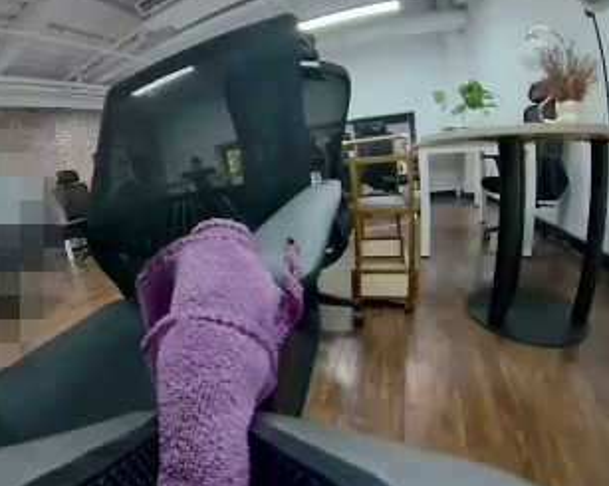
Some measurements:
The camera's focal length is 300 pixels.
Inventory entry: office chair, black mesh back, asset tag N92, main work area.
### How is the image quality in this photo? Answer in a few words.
Slightly soft, with a pixelated patch at left.

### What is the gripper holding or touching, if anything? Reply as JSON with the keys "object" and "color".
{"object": "cloth", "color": "purple"}

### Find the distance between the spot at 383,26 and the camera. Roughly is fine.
Roughly 3.8 metres from the viewpoint.

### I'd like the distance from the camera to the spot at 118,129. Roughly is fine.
About 0.5 metres.

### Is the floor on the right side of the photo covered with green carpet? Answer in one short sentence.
No, the floor there looks like brown wood.

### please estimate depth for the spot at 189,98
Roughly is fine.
Depth: 0.5 metres.

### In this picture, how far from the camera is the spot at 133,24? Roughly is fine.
The spot at 133,24 sits about 3.0 metres away.

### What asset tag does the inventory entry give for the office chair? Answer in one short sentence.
The office chair's asset tag is N92.

